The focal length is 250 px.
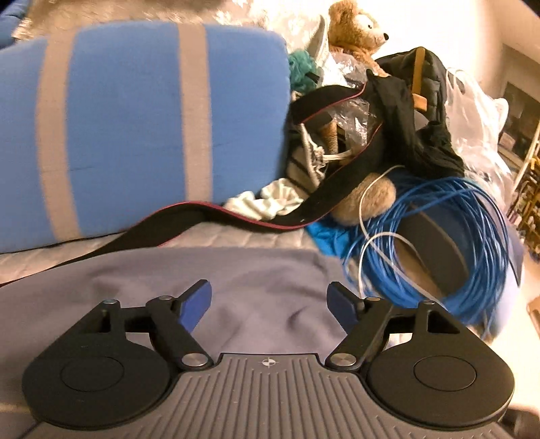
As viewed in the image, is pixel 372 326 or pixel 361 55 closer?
pixel 372 326

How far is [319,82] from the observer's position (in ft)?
1.357

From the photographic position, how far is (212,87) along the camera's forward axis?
0.328 m

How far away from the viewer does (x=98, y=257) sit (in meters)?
0.258

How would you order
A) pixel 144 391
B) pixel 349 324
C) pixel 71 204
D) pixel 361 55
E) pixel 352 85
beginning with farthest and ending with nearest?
pixel 361 55
pixel 352 85
pixel 71 204
pixel 349 324
pixel 144 391

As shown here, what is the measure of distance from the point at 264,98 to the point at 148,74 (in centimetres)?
19.5

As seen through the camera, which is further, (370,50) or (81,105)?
(370,50)

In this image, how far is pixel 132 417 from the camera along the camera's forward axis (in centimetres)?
3.8

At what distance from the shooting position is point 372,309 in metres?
0.087

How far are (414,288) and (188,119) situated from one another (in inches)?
17.54

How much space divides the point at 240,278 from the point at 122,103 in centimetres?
28.8

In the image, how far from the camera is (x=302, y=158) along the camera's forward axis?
0.451 m

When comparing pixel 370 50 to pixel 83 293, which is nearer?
pixel 83 293

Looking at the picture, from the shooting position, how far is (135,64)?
255mm

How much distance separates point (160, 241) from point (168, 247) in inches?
0.87

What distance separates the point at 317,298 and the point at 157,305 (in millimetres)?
271

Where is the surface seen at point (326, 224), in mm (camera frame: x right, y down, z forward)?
(106, -5, 448)

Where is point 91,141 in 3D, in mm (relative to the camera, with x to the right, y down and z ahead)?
(-234, -113, 259)

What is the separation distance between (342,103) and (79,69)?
0.431 metres

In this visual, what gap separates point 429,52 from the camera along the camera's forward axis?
0.580 metres

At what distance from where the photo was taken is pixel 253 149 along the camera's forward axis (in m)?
0.407

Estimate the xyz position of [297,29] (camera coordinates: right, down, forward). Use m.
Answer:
(0.070, -0.467, 0.456)

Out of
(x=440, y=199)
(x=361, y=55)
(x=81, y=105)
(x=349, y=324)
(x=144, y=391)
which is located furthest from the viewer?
(x=361, y=55)
